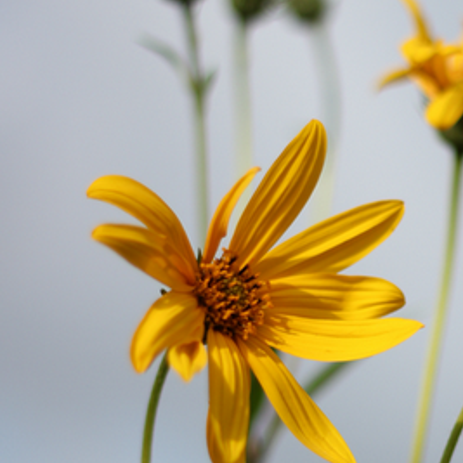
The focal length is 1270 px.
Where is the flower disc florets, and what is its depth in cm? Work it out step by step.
Position in the image: (231, 297)
Edges: (210, 262), (250, 332)
Size in the image = √((250 - 210)² + (332 - 262)²) = 81 px
Actual size ≈ 1.7 cm
Depth = focal length · actual size / size in the image = 1270 · 1.7 / 81 = 26.7 cm
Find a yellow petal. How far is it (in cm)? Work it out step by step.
Position in the image: (335, 337)
Edges: (259, 337), (422, 328)
Size in the image = √((422 - 259)² + (337 - 328)²) = 163 px
Actual size ≈ 3.4 cm
Depth = focal length · actual size / size in the image = 1270 · 3.4 / 163 = 26.5 cm
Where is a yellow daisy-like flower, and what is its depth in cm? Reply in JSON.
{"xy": [260, 295], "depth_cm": 27.4}
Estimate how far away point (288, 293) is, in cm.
27.5
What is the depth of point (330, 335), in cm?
26.8
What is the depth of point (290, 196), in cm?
27.1
